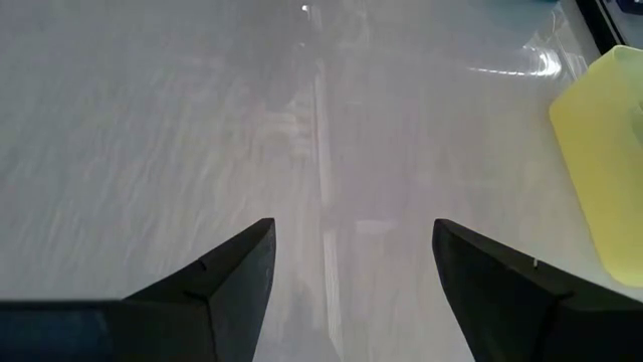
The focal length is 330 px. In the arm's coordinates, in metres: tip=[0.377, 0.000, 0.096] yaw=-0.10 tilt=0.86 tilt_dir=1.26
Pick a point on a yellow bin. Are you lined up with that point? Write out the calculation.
Yellow bin: pixel (595, 112)
Going straight down, the gripper lands at: (299, 284)
Gap right in the image ≈ 0.232 m
Gap up in the image ≈ 0.136 m
Image right, in the arm's axes = (cos(yaw), sin(yaw)) = (cos(-0.10), sin(-0.10)) = (0.995, -0.100)
Image up, in the arm's axes = (-sin(yaw), cos(yaw)) = (0.100, 0.995)
Move = gap right × image right + gap up × image up = 0.232 × (0.995, -0.100) + 0.136 × (0.100, 0.995) = (0.244, 0.112) m
Goal = tip + move = (0.377, 0.000) + (0.244, 0.112) = (0.621, 0.112) m
Distance to move = √(0.244² + 0.112²) = 0.268 m
Lined up (within 0.02 m)? 0.268 ≥ 0.02, so no
